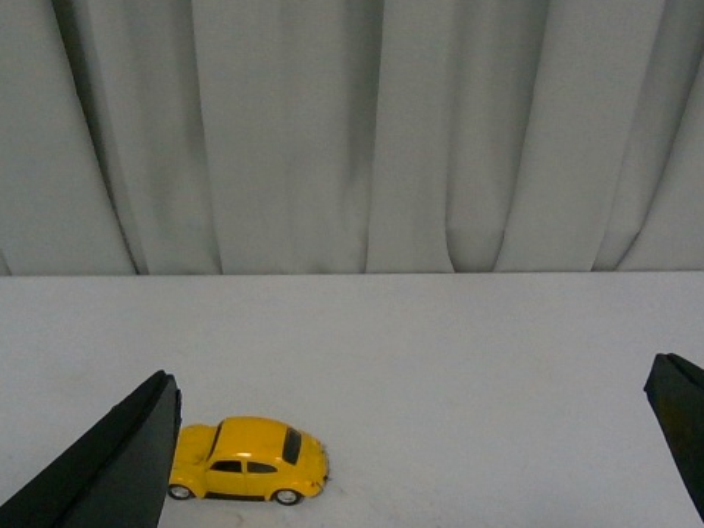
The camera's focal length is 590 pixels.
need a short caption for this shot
Yellow toy car between gripper fingers
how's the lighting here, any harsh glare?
The light is soft and fairly dim, with no harsh glare.
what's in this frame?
A yellow toy car sits on a white surface in front of a light grey curtain, with two dark gripper fingers at the lower left and right edges.
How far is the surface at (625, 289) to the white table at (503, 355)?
Looks like 167 mm.
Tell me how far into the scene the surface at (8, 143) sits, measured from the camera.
The surface at (8, 143) sits about 488 mm away.
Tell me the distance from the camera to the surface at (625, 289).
Roughly 572 mm from the viewpoint.
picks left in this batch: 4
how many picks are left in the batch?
There are 4 picks left in the batch.
